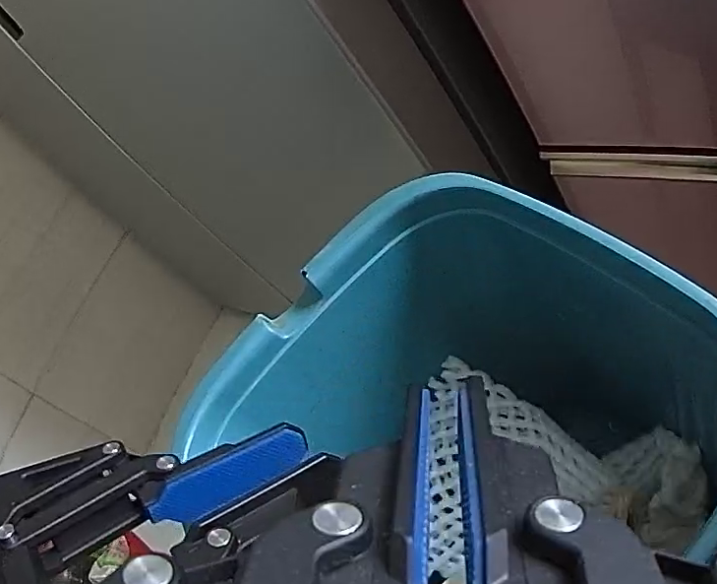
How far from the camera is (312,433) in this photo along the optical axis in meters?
0.293

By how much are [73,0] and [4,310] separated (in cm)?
82.7

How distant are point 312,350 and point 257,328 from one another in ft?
0.089

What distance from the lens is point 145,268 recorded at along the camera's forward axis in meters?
1.353

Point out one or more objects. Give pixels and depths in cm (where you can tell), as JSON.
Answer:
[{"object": "foam net", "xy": [528, 429]}, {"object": "tissue", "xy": [665, 474], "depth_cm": 22.7}]

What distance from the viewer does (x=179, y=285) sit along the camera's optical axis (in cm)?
142.1

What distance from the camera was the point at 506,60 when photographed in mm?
481

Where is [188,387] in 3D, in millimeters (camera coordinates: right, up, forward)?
(-426, -239, 1454)

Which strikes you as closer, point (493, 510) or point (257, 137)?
point (493, 510)

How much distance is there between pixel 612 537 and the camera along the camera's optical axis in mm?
71

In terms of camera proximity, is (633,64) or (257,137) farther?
(257,137)

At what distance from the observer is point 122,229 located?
129.1cm

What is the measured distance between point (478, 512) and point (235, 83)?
52.2 cm

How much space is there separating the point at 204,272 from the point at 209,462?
3.606 ft

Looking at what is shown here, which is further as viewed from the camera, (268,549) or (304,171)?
(304,171)

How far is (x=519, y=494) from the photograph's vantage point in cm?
8.7

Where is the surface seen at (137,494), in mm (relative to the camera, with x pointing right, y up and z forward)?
(-74, -66, 182)

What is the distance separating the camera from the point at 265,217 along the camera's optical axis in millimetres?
802
